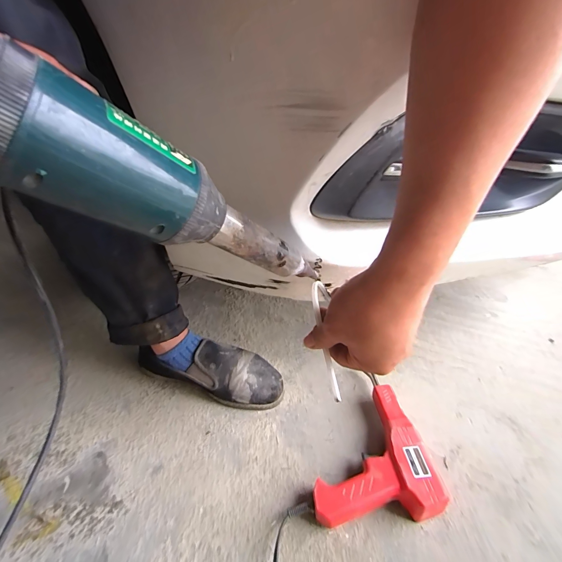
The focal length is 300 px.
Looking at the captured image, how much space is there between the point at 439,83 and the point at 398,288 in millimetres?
124

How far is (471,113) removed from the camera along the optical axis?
0.537ft

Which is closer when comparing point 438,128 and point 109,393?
point 438,128

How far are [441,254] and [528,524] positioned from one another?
1.262 ft

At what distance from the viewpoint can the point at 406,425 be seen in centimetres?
40.4

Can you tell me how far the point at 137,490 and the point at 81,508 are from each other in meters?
0.063

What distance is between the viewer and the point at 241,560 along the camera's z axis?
322mm

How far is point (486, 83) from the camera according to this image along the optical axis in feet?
0.518

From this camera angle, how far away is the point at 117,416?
1.546 feet

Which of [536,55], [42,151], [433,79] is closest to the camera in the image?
[42,151]

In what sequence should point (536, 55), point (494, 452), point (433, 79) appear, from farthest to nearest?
point (494, 452), point (433, 79), point (536, 55)

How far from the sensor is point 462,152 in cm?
16.8

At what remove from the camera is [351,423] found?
453 millimetres

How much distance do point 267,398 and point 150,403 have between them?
19.6 centimetres

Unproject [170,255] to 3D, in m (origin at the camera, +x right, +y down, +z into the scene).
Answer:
(-0.162, -0.037, 0.438)

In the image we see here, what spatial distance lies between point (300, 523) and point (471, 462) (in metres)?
0.243

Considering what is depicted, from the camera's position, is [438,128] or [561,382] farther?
[561,382]

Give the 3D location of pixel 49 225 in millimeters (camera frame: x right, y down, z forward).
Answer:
(-287, -69, 370)

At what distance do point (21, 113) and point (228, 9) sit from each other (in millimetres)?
226

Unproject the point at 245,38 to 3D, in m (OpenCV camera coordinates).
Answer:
(-0.030, -0.210, 0.257)

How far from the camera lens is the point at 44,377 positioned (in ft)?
1.787

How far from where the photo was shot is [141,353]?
520 mm

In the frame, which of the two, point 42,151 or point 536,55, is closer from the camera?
point 42,151
